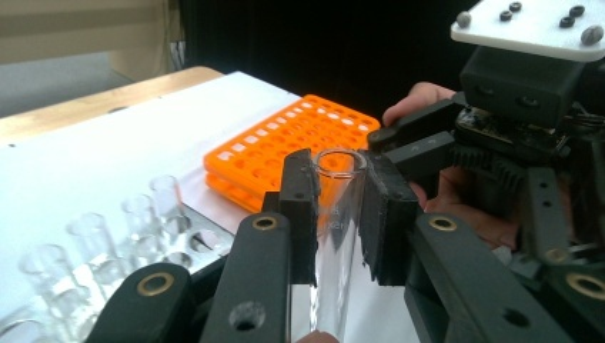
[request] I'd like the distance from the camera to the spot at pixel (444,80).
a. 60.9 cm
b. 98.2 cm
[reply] b. 98.2 cm
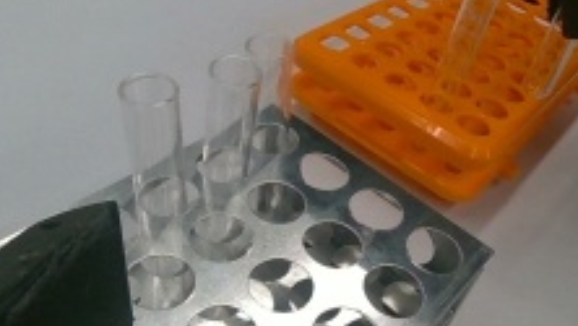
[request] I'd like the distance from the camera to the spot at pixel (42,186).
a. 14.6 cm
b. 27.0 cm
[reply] b. 27.0 cm
